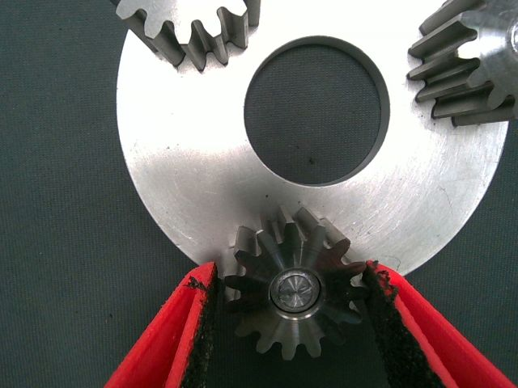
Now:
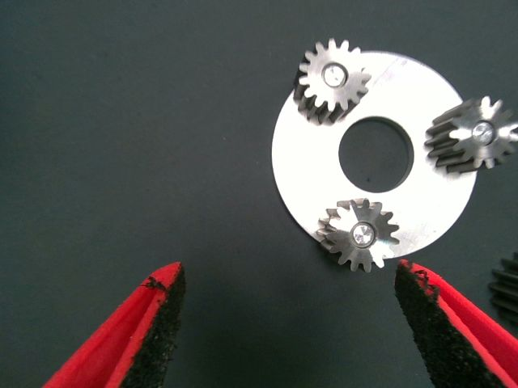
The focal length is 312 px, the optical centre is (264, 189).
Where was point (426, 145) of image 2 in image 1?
[411, 79]
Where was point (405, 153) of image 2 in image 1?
[373, 101]
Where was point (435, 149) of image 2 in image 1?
[429, 87]
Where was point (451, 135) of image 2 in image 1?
[461, 53]
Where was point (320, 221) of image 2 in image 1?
[230, 252]
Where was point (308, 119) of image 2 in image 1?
[178, 64]
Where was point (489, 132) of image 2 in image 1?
out of view
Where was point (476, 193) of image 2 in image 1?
[506, 153]
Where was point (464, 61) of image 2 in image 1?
out of view
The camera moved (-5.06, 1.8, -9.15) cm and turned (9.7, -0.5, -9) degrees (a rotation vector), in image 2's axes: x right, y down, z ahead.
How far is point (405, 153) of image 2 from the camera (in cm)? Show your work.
Same point in image 1: (373, 101)
Lens distortion: small
Without the rotation = (373, 101) rotated by (-9.7, 0.5, 9) degrees = (381, 173)
Parallax in x = 381 - 405 = -24 px
Pixels from centre = 381 - 264 = 117 px
Depth = (focal length * move right - pixels from centre * move ahead) / parallax = (312 * (-5.06) - 117 * (-9.15)) / (-24) = (-1578.72 - (-1070.55)) / (-24) = -508.17 / (-24) = 21.2 cm
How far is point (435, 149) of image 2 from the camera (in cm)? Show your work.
Same point in image 1: (429, 87)
Lens distortion: small
Without the rotation = (429, 87) rotated by (-9.7, 0.5, 9) degrees = (437, 168)
Parallax in y = 168 - 149 = 19 px
Pixels from centre = 168 - 189 = -21 px
Depth = (focal length * move down - pixels from centre * move ahead) / parallax = (312 * 1.8 - (-21) * (-9.15)) / 19 = (561.6 - 192.15) / 19 = 369.45 / 19 = 19.4 cm
